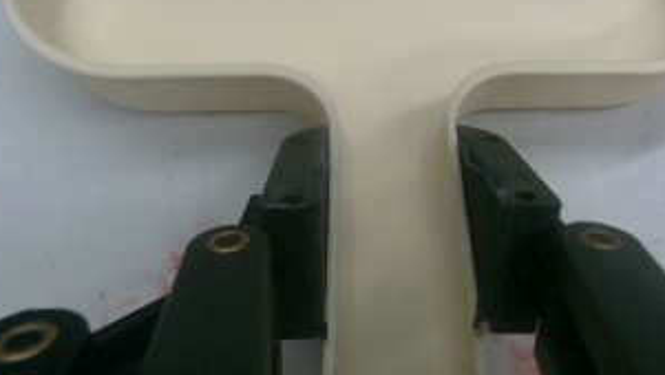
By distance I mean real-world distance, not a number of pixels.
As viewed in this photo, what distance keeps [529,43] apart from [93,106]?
11.0cm

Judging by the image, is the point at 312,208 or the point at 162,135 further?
the point at 162,135

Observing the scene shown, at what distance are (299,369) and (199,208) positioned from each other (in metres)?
0.045

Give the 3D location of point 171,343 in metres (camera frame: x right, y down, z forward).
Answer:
(-0.015, 0.015, 0.047)

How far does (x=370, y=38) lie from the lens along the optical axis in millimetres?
117

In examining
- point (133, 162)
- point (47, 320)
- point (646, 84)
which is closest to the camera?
point (47, 320)

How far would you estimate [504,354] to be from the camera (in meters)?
0.090

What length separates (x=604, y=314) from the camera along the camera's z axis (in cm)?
5.0

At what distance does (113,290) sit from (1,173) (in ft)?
0.139

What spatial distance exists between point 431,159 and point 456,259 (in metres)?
0.024

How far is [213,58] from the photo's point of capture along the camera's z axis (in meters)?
0.118

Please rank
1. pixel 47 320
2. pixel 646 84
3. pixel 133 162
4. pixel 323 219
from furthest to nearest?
pixel 133 162, pixel 646 84, pixel 323 219, pixel 47 320

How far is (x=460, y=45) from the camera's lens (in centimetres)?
11.5

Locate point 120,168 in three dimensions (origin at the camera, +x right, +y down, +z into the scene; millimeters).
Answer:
(-50, -4, 118)

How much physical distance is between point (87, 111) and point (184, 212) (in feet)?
0.127

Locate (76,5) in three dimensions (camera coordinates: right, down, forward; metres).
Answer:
(-0.063, -0.045, 0.124)

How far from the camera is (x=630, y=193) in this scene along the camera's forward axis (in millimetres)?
108

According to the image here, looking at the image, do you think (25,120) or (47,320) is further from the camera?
(25,120)

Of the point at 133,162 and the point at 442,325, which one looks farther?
the point at 133,162

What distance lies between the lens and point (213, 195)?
11.5cm

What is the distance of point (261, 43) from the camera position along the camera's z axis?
119mm

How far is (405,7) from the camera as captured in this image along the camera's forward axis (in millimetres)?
121

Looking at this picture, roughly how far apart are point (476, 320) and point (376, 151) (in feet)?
0.141
